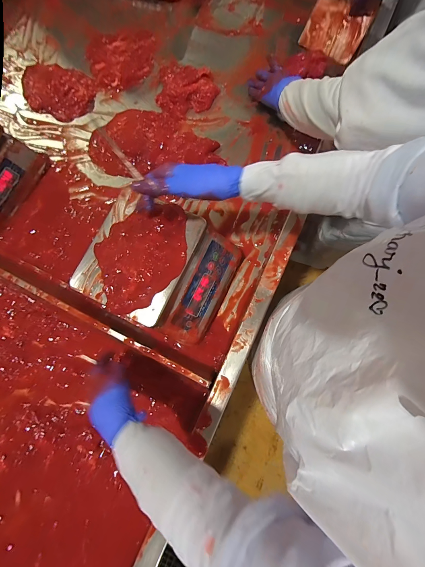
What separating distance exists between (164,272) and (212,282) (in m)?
0.109

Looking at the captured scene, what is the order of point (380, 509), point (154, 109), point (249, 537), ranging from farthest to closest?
1. point (154, 109)
2. point (249, 537)
3. point (380, 509)

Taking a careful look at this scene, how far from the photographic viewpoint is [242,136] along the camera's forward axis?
64.5 centimetres

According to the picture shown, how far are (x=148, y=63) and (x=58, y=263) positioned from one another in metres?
0.598

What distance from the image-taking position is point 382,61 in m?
0.318

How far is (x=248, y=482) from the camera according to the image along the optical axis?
3.594 ft

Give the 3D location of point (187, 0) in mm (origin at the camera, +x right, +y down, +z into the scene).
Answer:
(-72, -811, 732)

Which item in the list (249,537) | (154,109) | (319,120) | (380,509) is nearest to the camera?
(380,509)

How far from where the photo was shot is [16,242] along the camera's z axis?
24.22 inches

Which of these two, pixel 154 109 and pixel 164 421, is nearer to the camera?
pixel 164 421

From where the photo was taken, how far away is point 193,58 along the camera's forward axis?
2.355ft

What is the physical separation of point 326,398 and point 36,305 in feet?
2.028

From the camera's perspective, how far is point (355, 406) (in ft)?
0.467

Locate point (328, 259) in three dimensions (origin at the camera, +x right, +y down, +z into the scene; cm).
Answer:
(50.8, -10.5, 111.5)

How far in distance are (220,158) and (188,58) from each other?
1.128ft

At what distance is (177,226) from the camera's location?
46.3 centimetres

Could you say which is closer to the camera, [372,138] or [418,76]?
[418,76]

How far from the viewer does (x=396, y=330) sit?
0.158 metres

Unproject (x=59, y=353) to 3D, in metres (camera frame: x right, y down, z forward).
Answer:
(-0.339, 0.155, 0.564)

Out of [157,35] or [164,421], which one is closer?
[164,421]

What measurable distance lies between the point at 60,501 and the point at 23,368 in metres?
0.276

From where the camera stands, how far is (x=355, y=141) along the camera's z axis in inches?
15.11

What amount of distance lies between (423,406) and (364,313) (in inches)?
2.94
